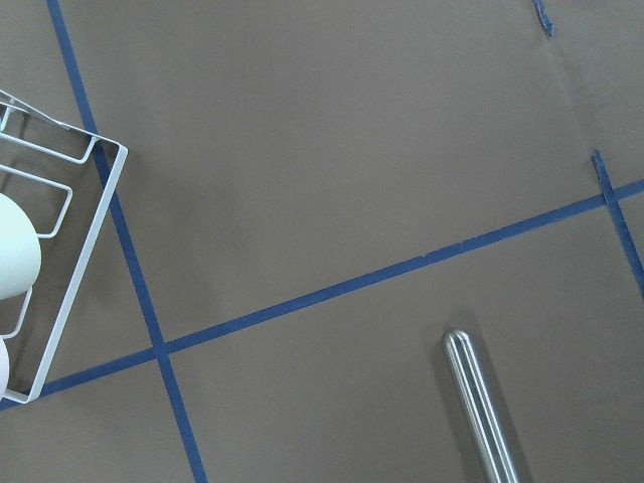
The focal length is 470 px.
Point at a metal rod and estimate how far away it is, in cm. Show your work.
Position in the image: (457, 342)
Opposite edges: (466, 412), (491, 404)
Apparent size = sqrt((491 - 466)^2 + (412 - 404)^2) = 26 px
True size: about 2.1 cm
Depth = focal length * true size / apparent size = 470 * 2.1 / 26 = 38.0 cm
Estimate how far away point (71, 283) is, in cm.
39.0
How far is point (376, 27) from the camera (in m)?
0.406
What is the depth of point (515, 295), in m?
0.391
